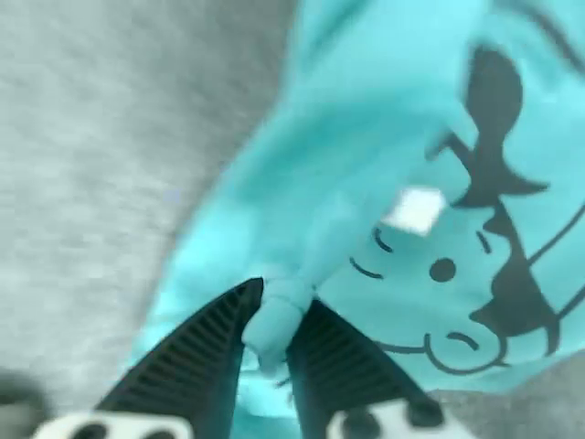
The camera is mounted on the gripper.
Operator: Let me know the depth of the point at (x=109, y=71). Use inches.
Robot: 6.8 inches.
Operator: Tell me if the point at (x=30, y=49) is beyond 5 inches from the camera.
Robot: Yes.
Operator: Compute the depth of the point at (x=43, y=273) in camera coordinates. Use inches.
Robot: 8.1 inches.
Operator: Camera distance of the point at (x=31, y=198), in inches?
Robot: 7.7 inches.
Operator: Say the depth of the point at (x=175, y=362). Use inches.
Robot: 3.7 inches.
